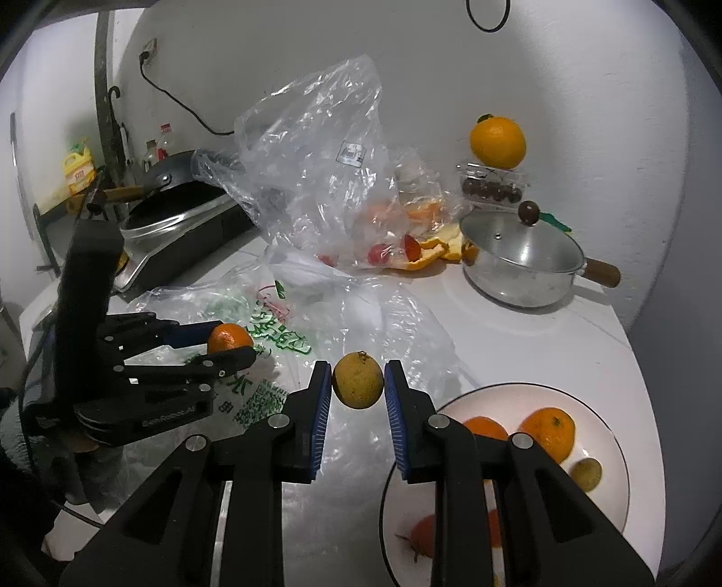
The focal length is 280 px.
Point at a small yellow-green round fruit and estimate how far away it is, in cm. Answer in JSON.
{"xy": [357, 374], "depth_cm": 11.4}
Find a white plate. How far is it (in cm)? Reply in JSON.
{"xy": [507, 404], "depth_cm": 16.8}
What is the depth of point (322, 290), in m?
0.26
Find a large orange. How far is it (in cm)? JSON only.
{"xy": [497, 141], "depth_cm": 33.6}
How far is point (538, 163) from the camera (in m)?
0.42
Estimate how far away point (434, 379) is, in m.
0.16
